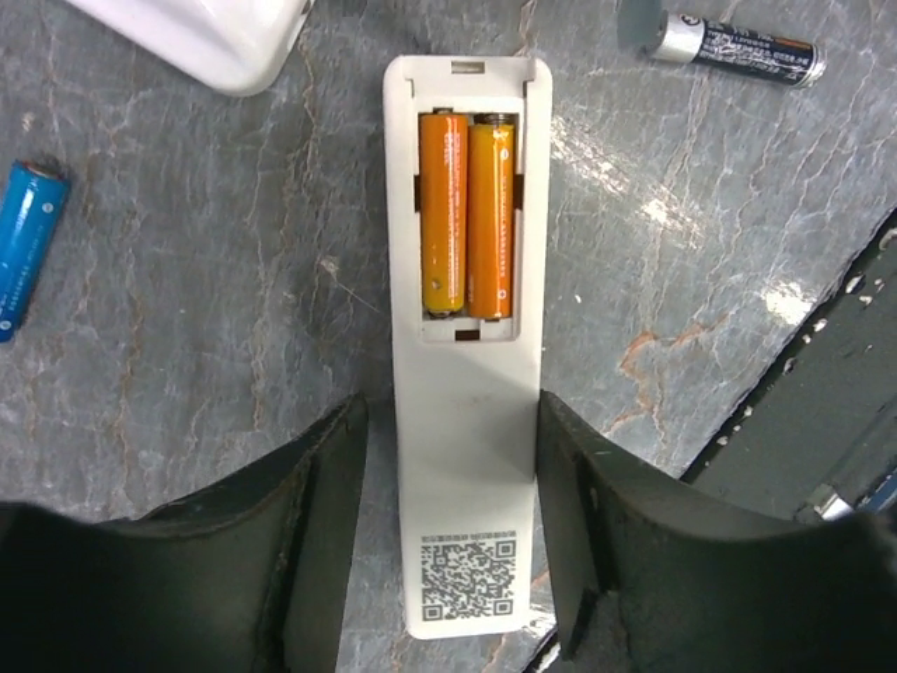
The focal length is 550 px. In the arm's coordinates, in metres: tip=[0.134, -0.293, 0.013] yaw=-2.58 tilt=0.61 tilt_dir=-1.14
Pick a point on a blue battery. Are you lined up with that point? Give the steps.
Blue battery: pixel (35, 196)
Going straight down, the gripper lands at: (448, 409)
Gap right in the image ~ -0.091 m
Gap up in the image ~ 0.056 m
Image right, in the arm's axes = (cos(yaw), sin(yaw)) = (cos(-2.58), sin(-2.58)) = (-0.846, -0.533)
Image up, in the arm's axes = (-sin(yaw), cos(yaw)) = (0.533, -0.846)
Move = gap right * image right + gap up * image up = -0.091 * (-0.846, -0.533) + 0.056 * (0.533, -0.846) = (0.107, 0.001) m
Goal = tip + move = (0.134, -0.293) + (0.107, 0.001) = (0.241, -0.292) m
Distance to move = sqrt(0.107**2 + 0.001**2) = 0.107 m
Lined up (within 0.02 m)? 0.107 >= 0.02, so no
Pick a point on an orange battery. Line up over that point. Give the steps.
Orange battery: pixel (443, 129)
Going straight down, the gripper lands at: (448, 409)
Gap right in the image ~ -0.002 m
Gap up in the image ~ 0.070 m
Image right, in the arm's axes = (cos(yaw), sin(yaw)) = (cos(-2.58), sin(-2.58)) = (-0.846, -0.533)
Image up, in the arm's axes = (-sin(yaw), cos(yaw)) = (0.533, -0.846)
Move = gap right * image right + gap up * image up = -0.002 * (-0.846, -0.533) + 0.070 * (0.533, -0.846) = (0.039, -0.058) m
Goal = tip + move = (0.134, -0.293) + (0.039, -0.058) = (0.173, -0.351) m
Distance to move = sqrt(0.039**2 + (-0.058)**2) = 0.070 m
Lined up before moving (within 0.02 m)? 0.070 >= 0.02, so no
